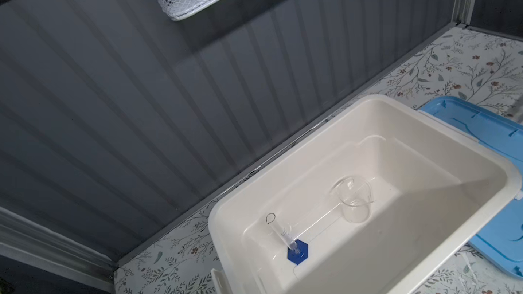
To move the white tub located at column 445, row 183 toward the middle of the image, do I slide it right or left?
left
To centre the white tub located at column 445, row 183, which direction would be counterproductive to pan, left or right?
left
